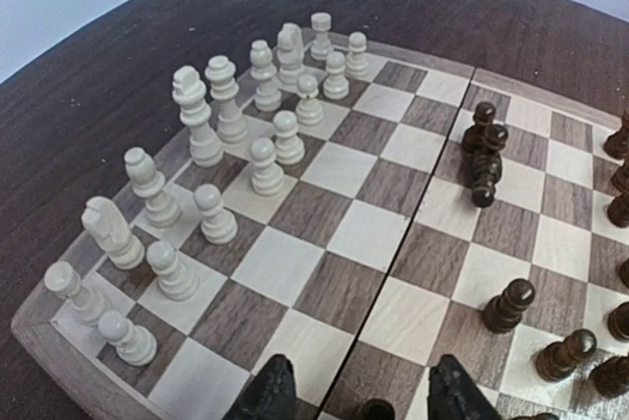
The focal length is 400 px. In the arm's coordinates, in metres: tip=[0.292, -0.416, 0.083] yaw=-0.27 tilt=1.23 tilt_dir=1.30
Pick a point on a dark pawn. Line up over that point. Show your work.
Dark pawn: pixel (559, 359)
Going straight down, the gripper lands at: (361, 408)
Gap right in the picture ≈ 0.072 m
Gap up in the picture ≈ 0.011 m
Picture right, in the arm's axes = (cos(yaw), sin(yaw)) = (cos(-0.27), sin(-0.27)) = (0.964, -0.267)
Picture up, in the arm's axes = (-sin(yaw), cos(yaw)) = (0.267, 0.964)
Move = gap right × picture right + gap up × picture up = 0.072 × (0.964, -0.267) + 0.011 × (0.267, 0.964) = (0.072, -0.009) m
Goal = tip + move = (0.292, -0.416) + (0.072, -0.009) = (0.364, -0.425) m
Distance to move = √(0.072² + (-0.009)²) = 0.073 m
Already lined up (within 0.02 m)? 0.073 ≥ 0.02, so no
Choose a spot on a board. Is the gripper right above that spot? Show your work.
Board: pixel (360, 273)
Going straight down, the gripper lands at: (361, 408)
Gap right in the picture ≈ -0.001 m
Gap up in the picture ≈ 0.056 m
Picture right, in the arm's axes = (cos(yaw), sin(yaw)) = (cos(-0.27), sin(-0.27)) = (0.964, -0.267)
Picture up, in the arm's axes = (-sin(yaw), cos(yaw)) = (0.267, 0.964)
Move = gap right × picture right + gap up × picture up = -0.001 × (0.964, -0.267) + 0.056 × (0.267, 0.964) = (0.014, 0.054) m
Goal = tip + move = (0.292, -0.416) + (0.014, 0.054) = (0.306, -0.362) m
Distance to move = √(0.014² + 0.054²) = 0.056 m
Lined up (within 0.02 m)? 0.056 ≥ 0.02, so no
